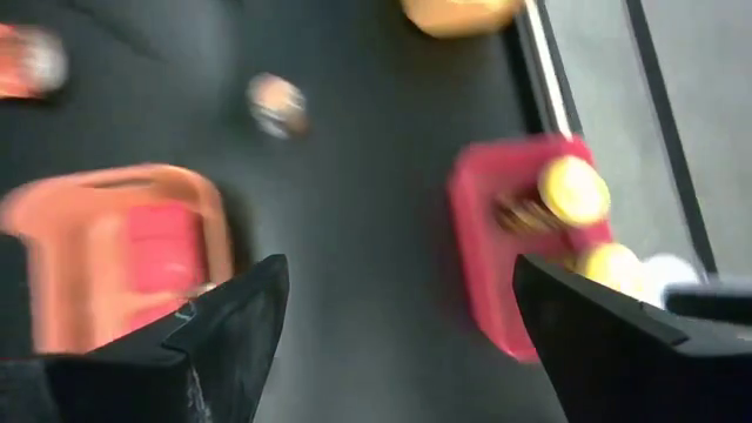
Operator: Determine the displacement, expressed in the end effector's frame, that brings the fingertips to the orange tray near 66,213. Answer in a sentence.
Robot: The TCP reaches the orange tray near 66,213 after a tool-frame translation of 26 cm left, 6 cm down and 19 cm forward.
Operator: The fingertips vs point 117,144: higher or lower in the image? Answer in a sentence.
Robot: The fingertips are lower in the image.
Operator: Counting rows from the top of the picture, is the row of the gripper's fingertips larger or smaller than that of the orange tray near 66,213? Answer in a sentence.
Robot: The row number is larger for the gripper's fingertips.
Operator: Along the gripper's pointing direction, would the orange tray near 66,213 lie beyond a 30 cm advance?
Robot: no
